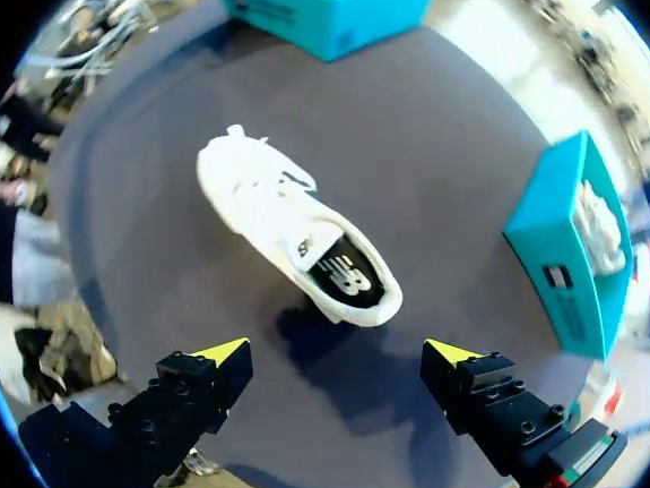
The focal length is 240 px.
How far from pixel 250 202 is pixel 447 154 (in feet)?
0.973

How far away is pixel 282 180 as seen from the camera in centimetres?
21.5

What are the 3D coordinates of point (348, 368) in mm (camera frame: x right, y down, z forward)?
(30, 165, 286)

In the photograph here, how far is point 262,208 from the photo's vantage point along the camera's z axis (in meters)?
0.210

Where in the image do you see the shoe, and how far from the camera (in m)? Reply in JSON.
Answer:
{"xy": [294, 245], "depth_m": 0.208}

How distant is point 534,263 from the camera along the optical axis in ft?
0.904

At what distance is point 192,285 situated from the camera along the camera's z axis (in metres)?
0.289

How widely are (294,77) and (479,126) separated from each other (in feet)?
1.100

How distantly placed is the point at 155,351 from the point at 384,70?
0.602m

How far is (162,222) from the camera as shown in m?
0.295

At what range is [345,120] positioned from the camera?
317 mm

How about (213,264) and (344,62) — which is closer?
(213,264)

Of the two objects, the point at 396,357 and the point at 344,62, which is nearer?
the point at 396,357

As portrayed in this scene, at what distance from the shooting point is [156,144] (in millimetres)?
306

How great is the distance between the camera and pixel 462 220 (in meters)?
0.309

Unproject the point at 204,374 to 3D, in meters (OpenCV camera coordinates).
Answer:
(-0.045, 0.046, 0.069)

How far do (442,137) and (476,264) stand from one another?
206 millimetres

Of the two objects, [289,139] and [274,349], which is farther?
[289,139]
